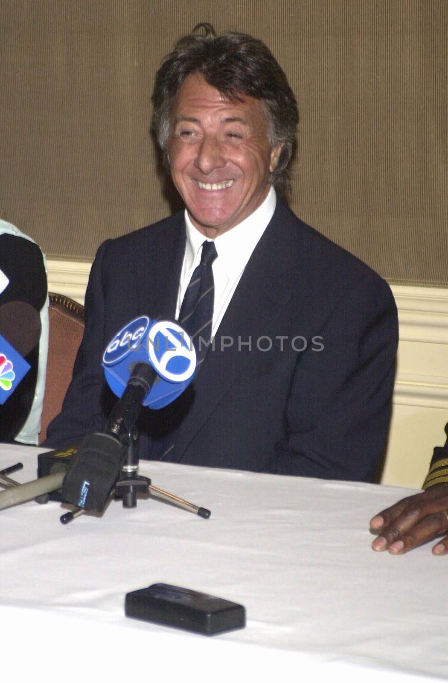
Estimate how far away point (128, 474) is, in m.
1.761
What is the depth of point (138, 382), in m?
1.651
